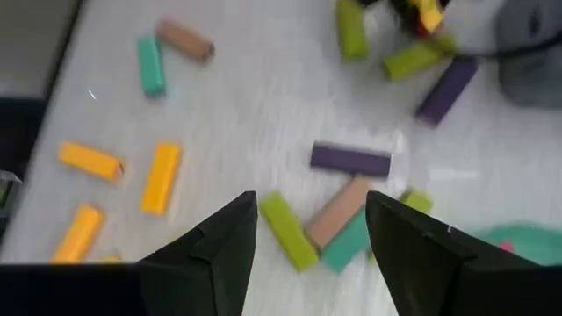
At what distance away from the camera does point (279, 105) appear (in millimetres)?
319

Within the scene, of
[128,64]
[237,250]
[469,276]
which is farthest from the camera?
[128,64]

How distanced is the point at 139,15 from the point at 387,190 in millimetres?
378

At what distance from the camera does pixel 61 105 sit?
356mm

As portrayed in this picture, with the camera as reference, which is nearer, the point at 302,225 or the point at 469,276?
the point at 469,276

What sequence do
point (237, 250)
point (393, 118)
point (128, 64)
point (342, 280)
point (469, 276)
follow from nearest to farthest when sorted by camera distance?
1. point (469, 276)
2. point (237, 250)
3. point (342, 280)
4. point (393, 118)
5. point (128, 64)

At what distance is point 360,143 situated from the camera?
299mm

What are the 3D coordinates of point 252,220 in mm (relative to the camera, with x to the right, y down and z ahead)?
(-9, 21, 97)

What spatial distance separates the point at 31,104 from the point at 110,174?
0.523 feet

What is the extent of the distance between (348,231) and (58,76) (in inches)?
15.83

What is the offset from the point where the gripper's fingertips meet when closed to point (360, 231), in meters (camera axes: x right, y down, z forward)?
(0.063, 0.047, 0.155)

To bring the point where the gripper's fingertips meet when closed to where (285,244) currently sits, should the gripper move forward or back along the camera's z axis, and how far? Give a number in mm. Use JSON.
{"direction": "forward", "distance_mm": 159}

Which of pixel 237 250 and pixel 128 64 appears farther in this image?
pixel 128 64

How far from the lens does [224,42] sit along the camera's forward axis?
0.348 metres

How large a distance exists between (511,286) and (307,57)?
0.315 metres

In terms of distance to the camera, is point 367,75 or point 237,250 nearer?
point 237,250

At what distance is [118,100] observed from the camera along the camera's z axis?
0.348m

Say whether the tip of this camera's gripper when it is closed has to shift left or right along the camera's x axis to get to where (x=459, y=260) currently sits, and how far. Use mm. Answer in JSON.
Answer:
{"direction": "right", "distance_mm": 27}

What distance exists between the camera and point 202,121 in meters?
0.327

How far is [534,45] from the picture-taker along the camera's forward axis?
9.82 inches

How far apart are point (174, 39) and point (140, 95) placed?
0.257 feet

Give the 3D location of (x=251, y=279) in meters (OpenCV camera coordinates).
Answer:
(-0.028, 0.117, 0.280)

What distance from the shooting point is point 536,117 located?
11.14 inches

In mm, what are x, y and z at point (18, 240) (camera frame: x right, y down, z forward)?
(-294, 91, 320)

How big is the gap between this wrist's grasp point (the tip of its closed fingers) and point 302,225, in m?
0.183

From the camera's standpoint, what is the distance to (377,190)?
0.286m

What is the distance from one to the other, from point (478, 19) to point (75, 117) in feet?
1.579
